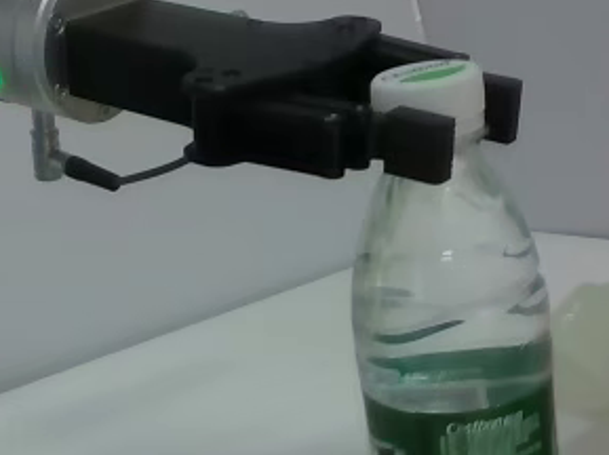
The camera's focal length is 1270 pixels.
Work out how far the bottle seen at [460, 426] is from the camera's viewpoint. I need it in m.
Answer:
~0.385 meters
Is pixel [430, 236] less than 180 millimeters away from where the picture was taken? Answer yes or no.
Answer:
no
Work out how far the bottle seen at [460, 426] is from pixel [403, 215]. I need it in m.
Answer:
~0.066 meters
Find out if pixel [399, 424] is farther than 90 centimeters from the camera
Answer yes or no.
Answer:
no
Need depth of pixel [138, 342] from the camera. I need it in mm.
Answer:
~921 millimeters
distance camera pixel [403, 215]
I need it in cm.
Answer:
~39.0 centimeters
